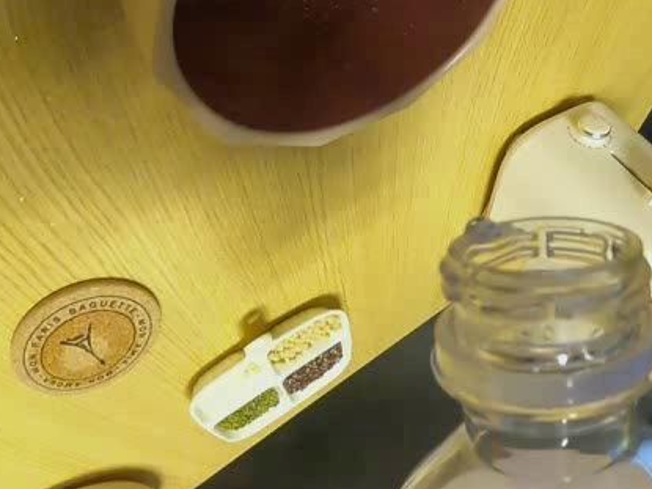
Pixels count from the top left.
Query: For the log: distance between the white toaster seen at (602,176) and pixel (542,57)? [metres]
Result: About 0.118 metres, straight-line.
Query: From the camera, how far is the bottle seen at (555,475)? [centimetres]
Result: Looks like 7.0 centimetres.
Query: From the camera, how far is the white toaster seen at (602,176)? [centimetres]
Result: The depth is 35.1 centimetres.
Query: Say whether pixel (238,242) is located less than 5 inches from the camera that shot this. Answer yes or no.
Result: no
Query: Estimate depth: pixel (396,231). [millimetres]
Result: About 423 millimetres from the camera.
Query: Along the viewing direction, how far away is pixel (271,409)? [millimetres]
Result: I'd estimate 443 millimetres.
